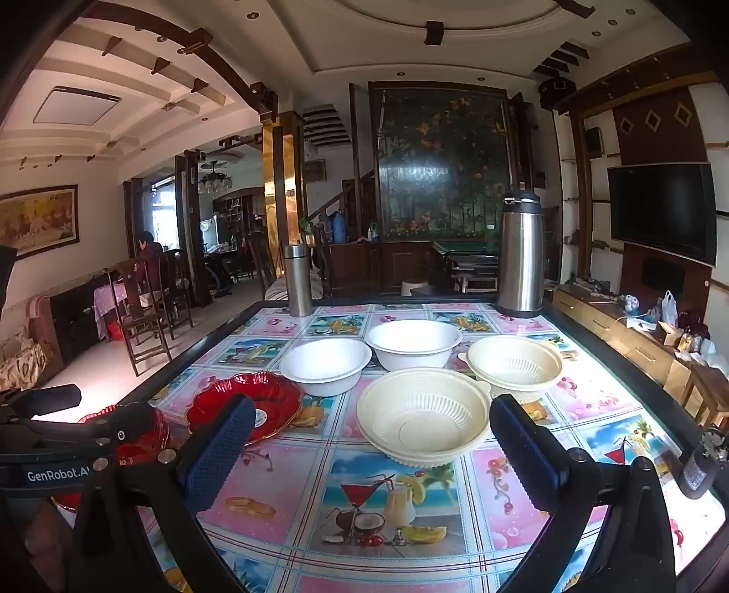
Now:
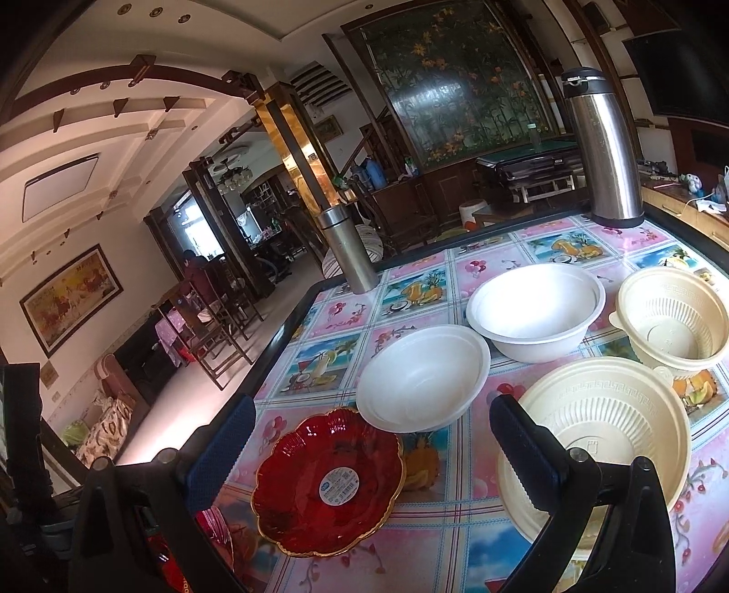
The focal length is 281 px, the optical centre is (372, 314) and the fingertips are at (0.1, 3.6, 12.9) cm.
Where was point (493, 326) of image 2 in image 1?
[378, 343]
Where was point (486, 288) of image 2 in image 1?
[384, 325]
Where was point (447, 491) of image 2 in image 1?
[325, 430]
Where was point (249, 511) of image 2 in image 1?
[176, 428]
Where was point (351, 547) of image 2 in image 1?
[252, 451]
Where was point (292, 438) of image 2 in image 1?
[224, 383]
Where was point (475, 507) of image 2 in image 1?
[341, 440]
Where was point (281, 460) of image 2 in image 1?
[213, 394]
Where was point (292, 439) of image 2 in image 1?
[224, 384]
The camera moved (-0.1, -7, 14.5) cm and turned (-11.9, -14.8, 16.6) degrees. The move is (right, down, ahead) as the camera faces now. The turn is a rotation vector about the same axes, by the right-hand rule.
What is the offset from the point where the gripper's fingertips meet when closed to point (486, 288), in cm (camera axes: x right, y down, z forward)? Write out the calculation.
In image 1: (384, 325)
Lens distortion: small
Without the rotation = (384, 325) rotated by (11.9, 14.8, -16.6) degrees = (453, 251)
Shift in y = 251 - 288 = -37 px
Pixels from centre = 251 - 314 = -63 px
Depth = (focal length * move down - pixels from centre * move ahead) / shift = (281 * (-7) - (-63) * 14.5) / (-37) = (-1967 - (-913.5)) / (-37) = -1053.5 / (-37) = 28.5 cm
Right of the camera ~ 12.4 cm
Down from the camera ~ -2.8 cm
Offset = (right, down, depth) - fingertips = (12.4, -2.8, 28.5) - (0.1, 3.6, 12.9) = (12.3, -6.4, 15.6) cm
Would the fingertips close on that exact spot? no
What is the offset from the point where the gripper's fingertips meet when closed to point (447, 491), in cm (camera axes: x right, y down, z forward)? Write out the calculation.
In image 1: (325, 430)
Lens distortion: too large to triangulate
Depth ~ 18.0 cm
Right of the camera ~ 5.9 cm
Down from the camera ~ 13.8 cm
Offset = (right, down, depth) - fingertips = (5.9, 13.8, 18.0) - (0.1, 3.6, 12.9) = (5.8, 10.2, 5.1) cm
Would the fingertips close on that exact spot? no
